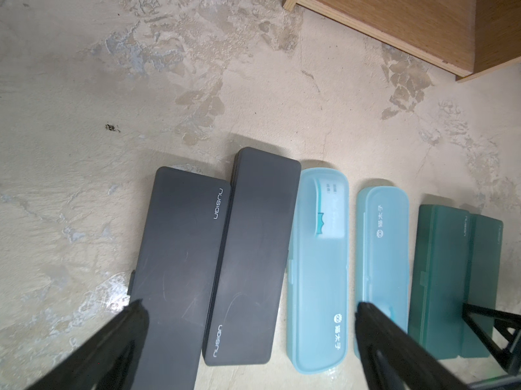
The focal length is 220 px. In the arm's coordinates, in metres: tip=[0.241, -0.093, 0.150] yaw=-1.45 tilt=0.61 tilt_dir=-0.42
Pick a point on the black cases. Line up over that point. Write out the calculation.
Black cases: at (181, 254)
Going straight down, the gripper lands at: (212, 254)
Offset right in the picture ≈ -0.026 m
Offset up in the picture ≈ 0.002 m
Picture right, in the arm's axes = (cos(yaw), sin(yaw)) = (cos(-1.45), sin(-1.45)) = (0.121, -0.993)
Picture up, in the arm's axes = (-sin(yaw), cos(yaw)) = (0.993, 0.121)
Move = offset right * picture right + offset up * picture up = -0.026 * (0.121, -0.993) + 0.002 * (0.993, 0.121) = (-0.001, 0.026) m
Goal = tip + move = (0.241, -0.093) + (-0.001, 0.026) = (0.240, -0.067) m
Distance to move = sqrt((-0.001)^2 + 0.026^2) = 0.026 m
Lined up to begin with (within 0.02 m)? 0.026 >= 0.02, so no
